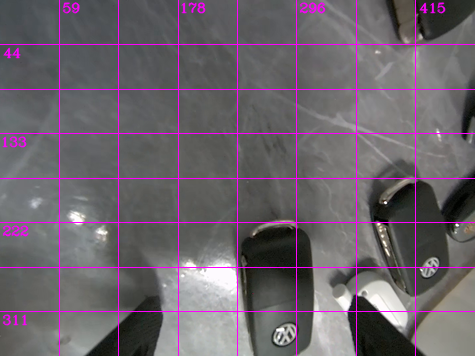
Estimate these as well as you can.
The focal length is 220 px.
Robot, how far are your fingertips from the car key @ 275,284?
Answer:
From the fingertips, the distance to the car key @ 275,284 comes to 1.1 centimeters.
